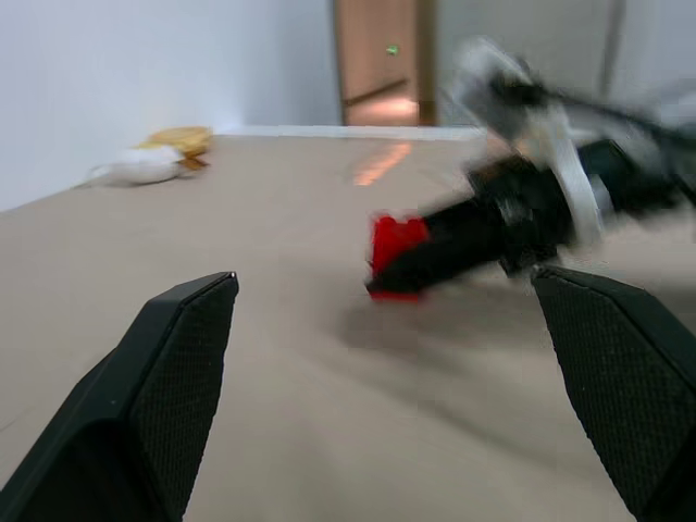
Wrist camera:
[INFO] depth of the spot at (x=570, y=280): 8.7 centimetres
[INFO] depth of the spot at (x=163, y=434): 6.3 centimetres
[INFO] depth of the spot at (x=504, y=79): 19.8 centimetres
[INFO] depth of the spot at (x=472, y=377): 21.8 centimetres
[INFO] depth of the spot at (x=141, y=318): 7.2 centimetres
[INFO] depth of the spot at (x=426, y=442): 18.7 centimetres
